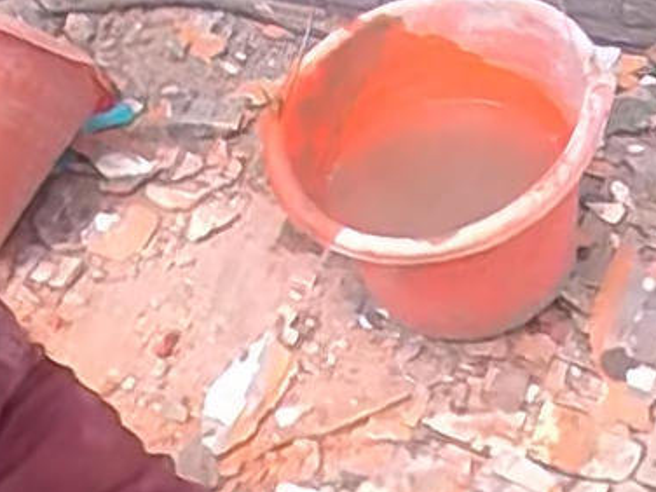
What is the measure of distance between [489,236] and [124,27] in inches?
23.58

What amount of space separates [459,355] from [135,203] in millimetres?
304

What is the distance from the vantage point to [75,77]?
2.596 feet

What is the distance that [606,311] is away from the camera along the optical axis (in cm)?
75.5

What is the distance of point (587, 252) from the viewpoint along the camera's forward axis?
79.7 centimetres

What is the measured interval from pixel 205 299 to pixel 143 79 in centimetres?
26.4

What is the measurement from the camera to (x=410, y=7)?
0.797 metres

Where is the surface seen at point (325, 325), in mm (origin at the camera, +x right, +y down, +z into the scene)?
(-1, 58, 798)

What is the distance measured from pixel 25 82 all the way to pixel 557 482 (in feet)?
1.516

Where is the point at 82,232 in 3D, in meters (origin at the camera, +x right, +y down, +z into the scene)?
(-0.194, -0.012, 0.884)

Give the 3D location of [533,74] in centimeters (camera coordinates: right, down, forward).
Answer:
(15.0, -12.6, 76.9)

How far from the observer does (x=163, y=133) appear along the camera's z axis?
94.6 centimetres

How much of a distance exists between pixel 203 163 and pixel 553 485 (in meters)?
0.406

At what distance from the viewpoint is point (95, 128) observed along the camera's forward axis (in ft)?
3.158

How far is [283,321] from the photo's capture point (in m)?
0.803

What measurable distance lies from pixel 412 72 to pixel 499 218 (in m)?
0.241

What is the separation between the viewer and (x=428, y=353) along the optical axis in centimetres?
77.3

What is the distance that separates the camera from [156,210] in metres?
0.893
